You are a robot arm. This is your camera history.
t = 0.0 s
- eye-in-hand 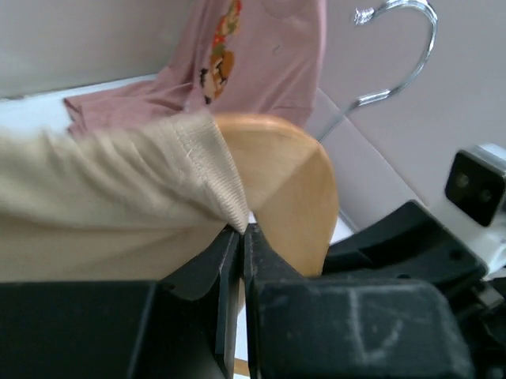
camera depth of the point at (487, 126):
50.8 cm
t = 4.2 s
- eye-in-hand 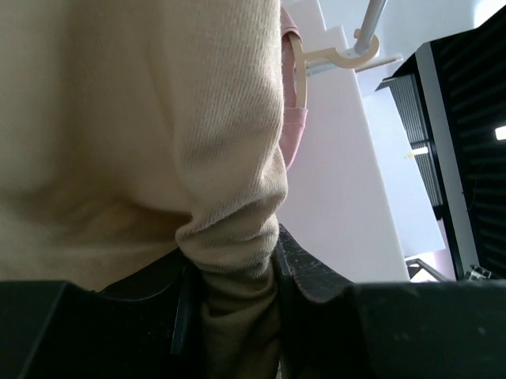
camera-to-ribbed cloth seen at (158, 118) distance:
9.1 cm
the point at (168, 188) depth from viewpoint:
9.9 cm
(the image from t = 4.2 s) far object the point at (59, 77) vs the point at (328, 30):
the point at (328, 30)
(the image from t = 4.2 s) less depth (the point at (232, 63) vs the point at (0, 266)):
the point at (232, 63)
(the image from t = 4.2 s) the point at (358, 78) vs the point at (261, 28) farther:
the point at (358, 78)
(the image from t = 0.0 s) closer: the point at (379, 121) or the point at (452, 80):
the point at (452, 80)
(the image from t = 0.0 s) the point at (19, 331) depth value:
3.0 cm
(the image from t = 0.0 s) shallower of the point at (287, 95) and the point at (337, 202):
the point at (337, 202)
